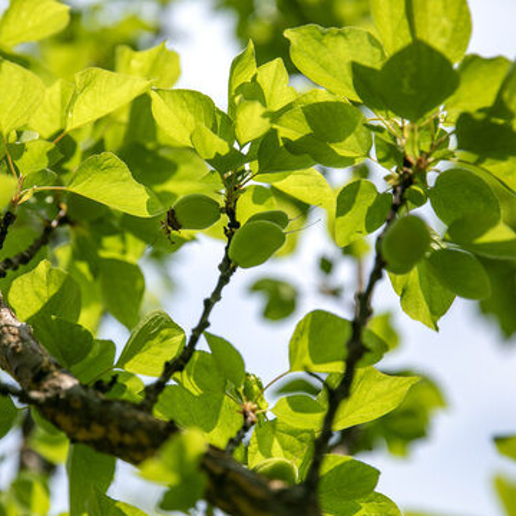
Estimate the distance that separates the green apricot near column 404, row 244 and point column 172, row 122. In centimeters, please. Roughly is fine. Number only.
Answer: 15
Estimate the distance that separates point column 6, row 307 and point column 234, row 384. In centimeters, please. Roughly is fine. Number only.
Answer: 13
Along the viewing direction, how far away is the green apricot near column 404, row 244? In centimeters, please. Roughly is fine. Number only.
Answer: 40
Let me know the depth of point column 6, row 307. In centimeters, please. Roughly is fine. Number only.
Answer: 49
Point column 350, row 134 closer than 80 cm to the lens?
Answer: yes
